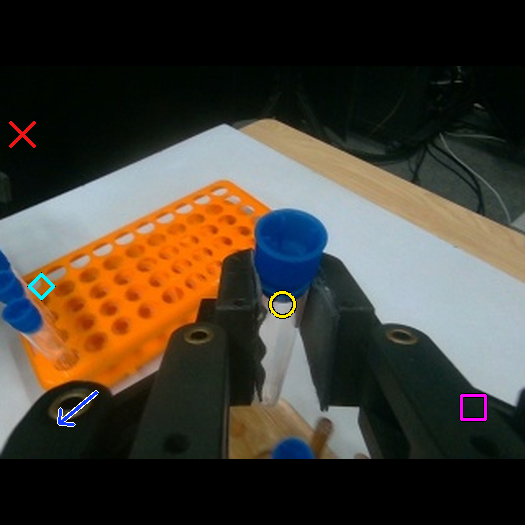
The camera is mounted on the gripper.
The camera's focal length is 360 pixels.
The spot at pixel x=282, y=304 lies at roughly 8.2 cm from the camera.
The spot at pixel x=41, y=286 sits 29.4 cm from the camera.
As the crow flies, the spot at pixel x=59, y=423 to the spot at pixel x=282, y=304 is 4.9 cm.
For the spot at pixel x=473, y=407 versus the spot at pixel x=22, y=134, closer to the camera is the spot at pixel x=473, y=407.
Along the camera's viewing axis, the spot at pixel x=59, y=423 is 5.0 cm out.
